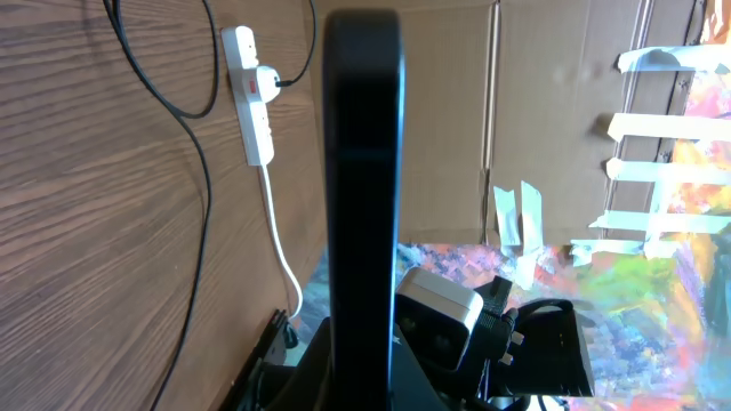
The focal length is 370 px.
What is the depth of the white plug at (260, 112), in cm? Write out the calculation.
True span ≈ 20.3 cm
Edges: (243, 27), (271, 160)
Span in pixels = √((271 − 243)² + (160 − 27)²) = 136 px
Depth = focal length × true span ÷ span in pixels = 370 × 20.3 ÷ 136 = 55.2 cm
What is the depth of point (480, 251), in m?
1.05
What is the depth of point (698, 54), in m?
0.79
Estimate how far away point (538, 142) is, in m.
0.91
